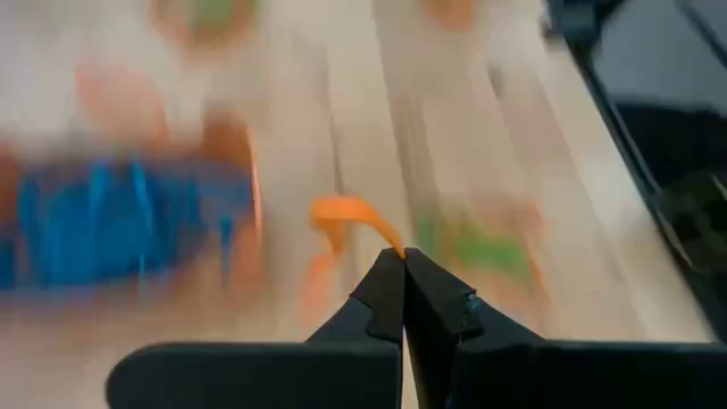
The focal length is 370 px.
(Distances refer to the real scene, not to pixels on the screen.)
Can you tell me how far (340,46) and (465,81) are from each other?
0.113 metres

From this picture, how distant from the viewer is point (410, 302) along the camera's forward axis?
8.4cm

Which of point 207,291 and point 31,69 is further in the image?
point 31,69

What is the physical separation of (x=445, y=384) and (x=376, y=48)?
313 millimetres

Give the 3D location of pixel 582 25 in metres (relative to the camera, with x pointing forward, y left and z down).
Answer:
(0.359, -0.213, -0.180)

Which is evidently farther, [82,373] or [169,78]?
[169,78]

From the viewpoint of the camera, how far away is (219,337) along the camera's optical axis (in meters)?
0.202

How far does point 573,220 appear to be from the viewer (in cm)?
26.3

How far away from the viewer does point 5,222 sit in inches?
7.90

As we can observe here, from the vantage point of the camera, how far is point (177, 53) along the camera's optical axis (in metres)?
0.298

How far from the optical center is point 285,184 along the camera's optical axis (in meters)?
0.252

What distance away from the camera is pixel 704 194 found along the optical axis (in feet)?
0.773

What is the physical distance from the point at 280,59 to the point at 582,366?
31.9cm

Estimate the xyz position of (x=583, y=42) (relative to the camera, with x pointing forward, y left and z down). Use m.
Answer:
(0.354, -0.211, -0.161)

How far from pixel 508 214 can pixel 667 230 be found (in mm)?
113

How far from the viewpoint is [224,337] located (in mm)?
203
